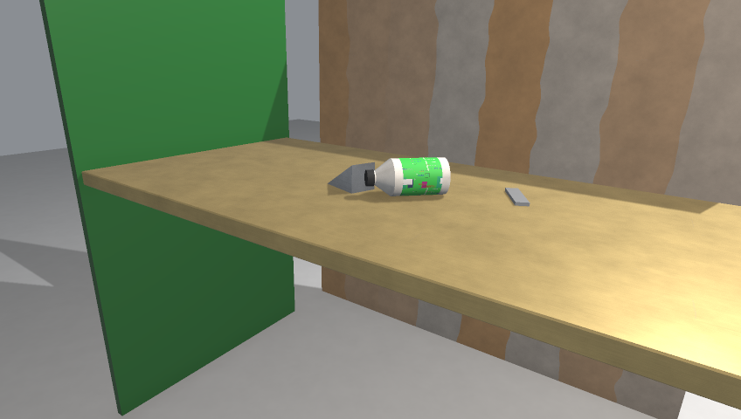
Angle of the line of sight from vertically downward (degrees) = 72
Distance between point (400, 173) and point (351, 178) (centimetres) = 10
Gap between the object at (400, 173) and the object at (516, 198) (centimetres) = 11
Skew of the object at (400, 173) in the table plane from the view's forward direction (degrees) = 78
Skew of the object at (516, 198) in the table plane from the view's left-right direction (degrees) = 84
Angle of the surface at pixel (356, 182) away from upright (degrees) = 0
